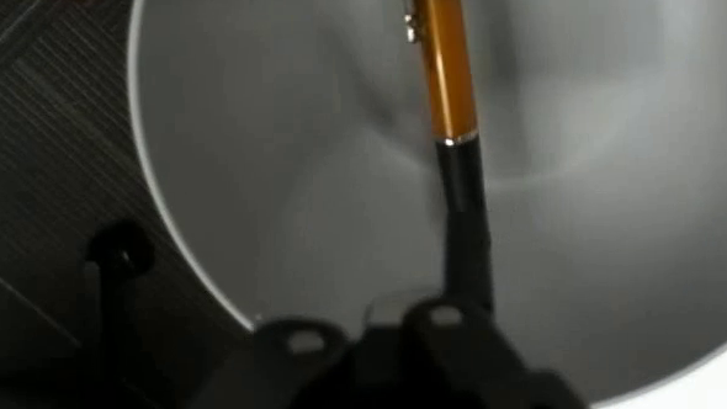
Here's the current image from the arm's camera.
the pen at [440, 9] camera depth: 232 mm
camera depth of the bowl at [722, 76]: 237 mm
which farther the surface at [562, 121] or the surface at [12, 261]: The surface at [12, 261]
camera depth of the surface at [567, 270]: 260 mm
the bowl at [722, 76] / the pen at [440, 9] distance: 80 mm
